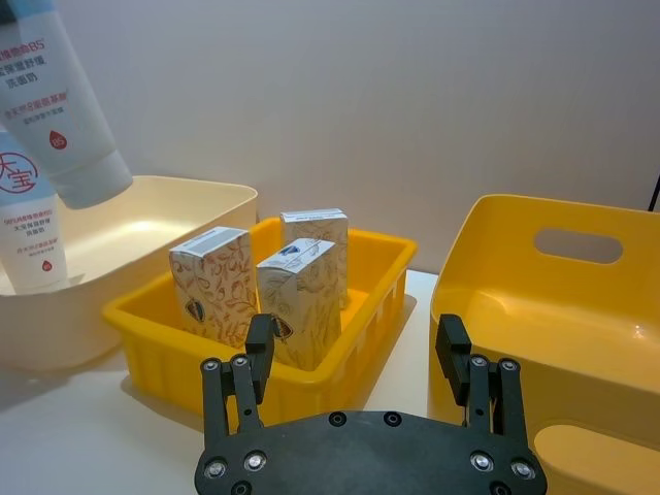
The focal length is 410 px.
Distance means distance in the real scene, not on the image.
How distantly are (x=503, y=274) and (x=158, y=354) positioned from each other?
14.02 inches

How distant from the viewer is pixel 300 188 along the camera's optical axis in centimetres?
55.0

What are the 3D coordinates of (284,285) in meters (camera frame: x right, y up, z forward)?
(-0.033, -0.026, 0.281)

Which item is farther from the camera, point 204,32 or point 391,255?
point 204,32

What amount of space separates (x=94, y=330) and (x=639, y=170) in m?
0.52

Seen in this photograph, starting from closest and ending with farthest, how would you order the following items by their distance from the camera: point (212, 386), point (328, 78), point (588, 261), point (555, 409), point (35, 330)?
1. point (212, 386)
2. point (555, 409)
3. point (35, 330)
4. point (588, 261)
5. point (328, 78)

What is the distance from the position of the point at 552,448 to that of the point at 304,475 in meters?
0.24

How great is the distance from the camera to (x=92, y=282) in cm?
31.1

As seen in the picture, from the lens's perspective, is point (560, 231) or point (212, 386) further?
point (560, 231)

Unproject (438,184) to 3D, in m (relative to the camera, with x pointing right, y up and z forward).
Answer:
(0.126, 0.074, 0.477)

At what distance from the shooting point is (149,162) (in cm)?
64.2

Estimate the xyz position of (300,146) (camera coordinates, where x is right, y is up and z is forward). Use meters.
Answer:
(-0.040, 0.131, 0.527)

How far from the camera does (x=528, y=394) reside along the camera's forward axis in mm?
179

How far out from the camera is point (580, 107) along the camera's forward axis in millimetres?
396

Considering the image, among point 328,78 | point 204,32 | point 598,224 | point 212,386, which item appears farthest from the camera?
point 204,32

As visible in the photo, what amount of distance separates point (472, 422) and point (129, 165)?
26.86 inches

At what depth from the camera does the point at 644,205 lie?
1.326ft

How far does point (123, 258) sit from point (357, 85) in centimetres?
37.6

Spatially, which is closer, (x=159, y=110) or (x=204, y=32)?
(x=204, y=32)

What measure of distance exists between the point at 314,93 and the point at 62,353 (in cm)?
37.7

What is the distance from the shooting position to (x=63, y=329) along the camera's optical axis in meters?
0.31

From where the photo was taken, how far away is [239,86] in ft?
1.74

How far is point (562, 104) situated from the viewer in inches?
15.79
